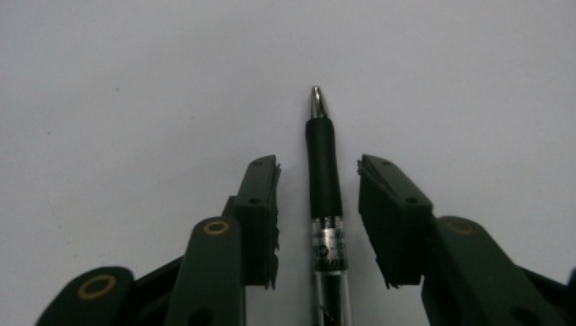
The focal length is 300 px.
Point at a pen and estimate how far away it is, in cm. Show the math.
Pixel: (329, 239)
Endpoints: (311, 207), (341, 205)
Apparent size = √((341 − 311)² + (207 − 205)²) = 30 px
True size ≈ 1.1 cm
Depth = focal length × true size ÷ apparent size = 300 × 1.1 ÷ 30 = 11.0 cm
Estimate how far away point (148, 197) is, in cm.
11.8
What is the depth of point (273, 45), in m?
0.138
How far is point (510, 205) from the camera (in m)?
0.118
